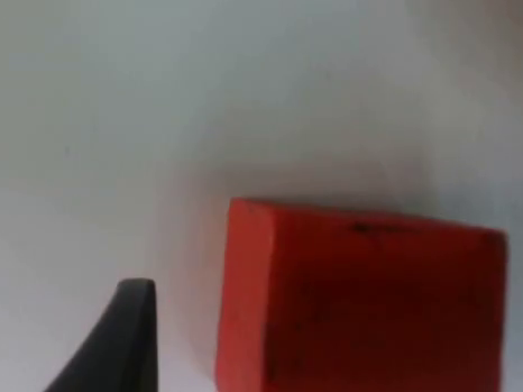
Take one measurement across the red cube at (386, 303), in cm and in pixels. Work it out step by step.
Real size ≈ 6.6 cm
Opposite edges: (221, 295), (504, 310)
Size in pixels = √((504 − 221)² + (310 − 295)²) = 283 px
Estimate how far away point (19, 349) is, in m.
0.18
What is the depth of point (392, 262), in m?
0.14
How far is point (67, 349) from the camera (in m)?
0.18
